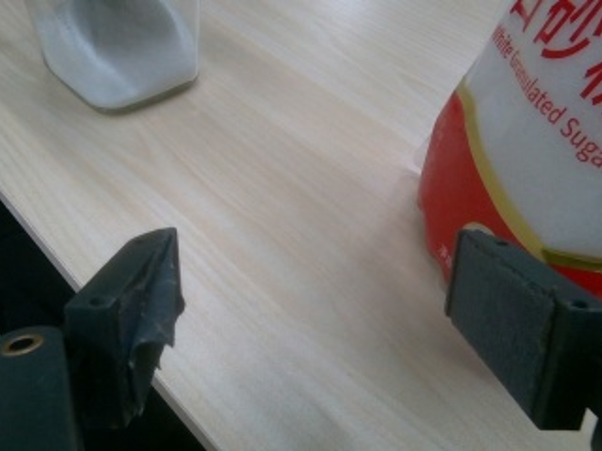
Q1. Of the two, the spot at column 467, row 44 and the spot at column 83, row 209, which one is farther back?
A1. the spot at column 467, row 44

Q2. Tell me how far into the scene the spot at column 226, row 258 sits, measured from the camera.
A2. 6.9 in

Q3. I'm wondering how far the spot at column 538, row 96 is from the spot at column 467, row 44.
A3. 10.7 in

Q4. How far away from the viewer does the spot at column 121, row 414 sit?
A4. 2.7 in

